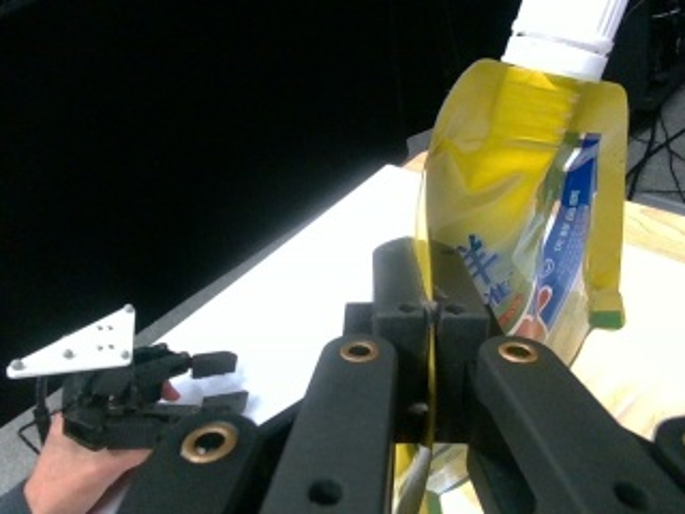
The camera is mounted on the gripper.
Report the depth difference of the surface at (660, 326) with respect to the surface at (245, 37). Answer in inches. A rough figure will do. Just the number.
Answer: -29
